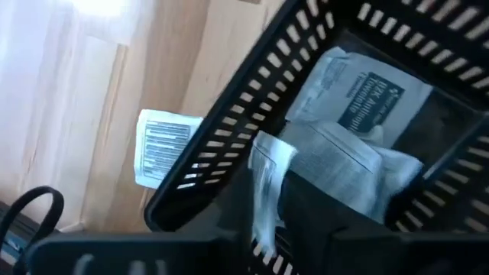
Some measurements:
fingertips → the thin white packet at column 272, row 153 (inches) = 0.5
